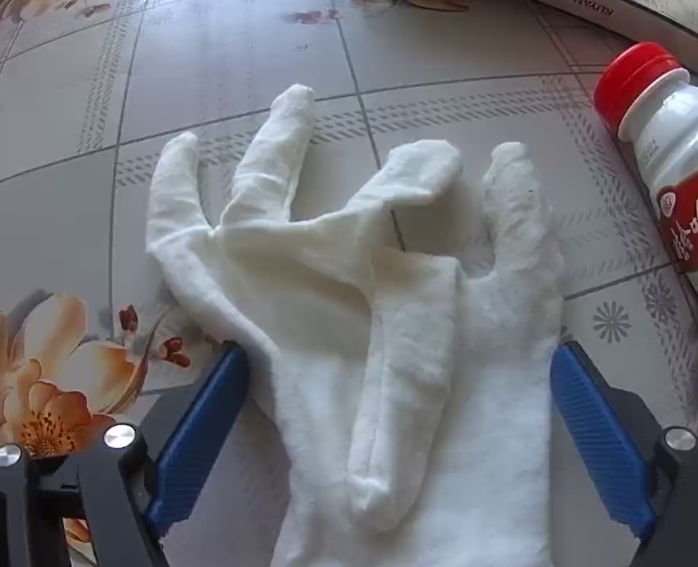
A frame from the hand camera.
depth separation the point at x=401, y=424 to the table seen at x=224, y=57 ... 63 mm
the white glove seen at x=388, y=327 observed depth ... 115 mm
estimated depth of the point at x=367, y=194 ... 127 mm
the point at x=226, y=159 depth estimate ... 150 mm
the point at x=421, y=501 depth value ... 106 mm
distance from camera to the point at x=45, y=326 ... 130 mm
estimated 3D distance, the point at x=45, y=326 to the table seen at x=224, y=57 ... 133 mm
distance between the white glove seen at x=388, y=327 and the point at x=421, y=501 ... 49 mm
